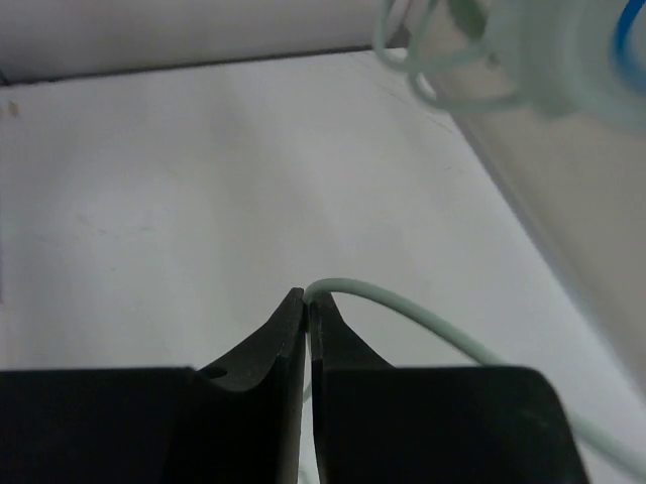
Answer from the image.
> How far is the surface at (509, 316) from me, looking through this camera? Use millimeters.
557
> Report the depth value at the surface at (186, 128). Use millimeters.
589
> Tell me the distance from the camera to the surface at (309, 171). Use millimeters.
601
